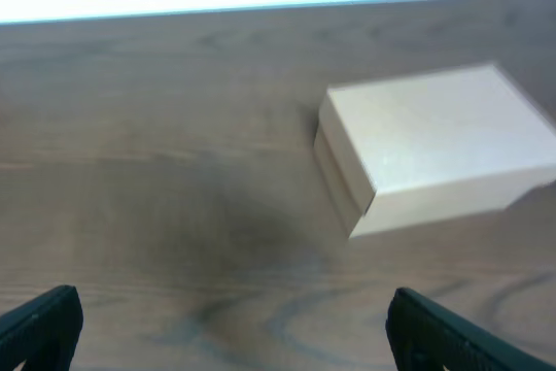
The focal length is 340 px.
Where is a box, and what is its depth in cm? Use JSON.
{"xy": [437, 142], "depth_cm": 31.3}
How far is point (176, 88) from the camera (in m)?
0.519
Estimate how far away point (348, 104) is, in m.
0.344
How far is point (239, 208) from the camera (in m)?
0.401
